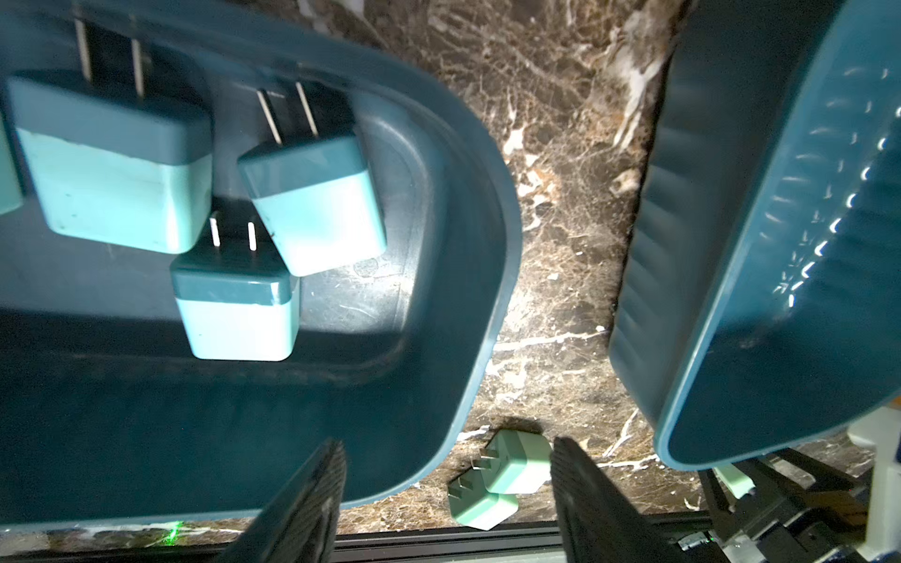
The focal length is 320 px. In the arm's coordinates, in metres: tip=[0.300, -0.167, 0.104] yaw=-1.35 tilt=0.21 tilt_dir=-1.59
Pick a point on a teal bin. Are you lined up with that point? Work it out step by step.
Teal bin: at (755, 348)
Where the gripper would land: (413, 300)
Offset right in the picture ≈ 0.246 m
Offset up in the picture ≈ -0.067 m
Picture right, in the arm's axes = (cos(yaw), sin(yaw)) = (cos(-1.35), sin(-1.35)) = (0.219, -0.976)
Picture up, in the arm's axes = (-sin(yaw), cos(yaw)) = (0.976, 0.219)
Move = offset right × picture right + offset up × picture up = 0.246 × (0.219, -0.976) + (-0.067) × (0.976, 0.219) = (-0.012, -0.255) m
Target = tip + move = (0.300, -0.167) + (-0.012, -0.255) = (0.288, -0.422) m
Length of the move = √((-0.012)² + (-0.255)²) = 0.255 m
Lined up (within 0.02 m)? 0.255 ≥ 0.02, so no
